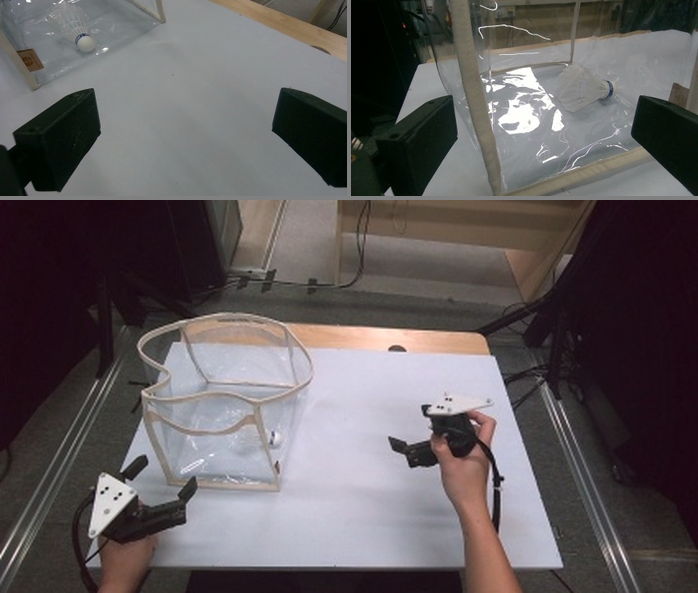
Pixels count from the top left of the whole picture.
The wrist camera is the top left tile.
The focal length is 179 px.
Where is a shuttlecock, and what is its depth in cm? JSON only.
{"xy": [76, 30], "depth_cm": 31.8}
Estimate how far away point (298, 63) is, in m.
0.271
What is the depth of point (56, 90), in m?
0.255
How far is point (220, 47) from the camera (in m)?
0.297
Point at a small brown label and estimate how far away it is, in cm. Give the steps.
Location: (31, 60)
Endpoints: (24, 50), (37, 69)
Span in pixels = sqrt((37 - 24)^2 + (69 - 50)^2) = 23 px
Actual span: about 2.8 cm
Depth = focal length * actual span / span in pixels = 179 * 2.8 / 23 = 21.8 cm
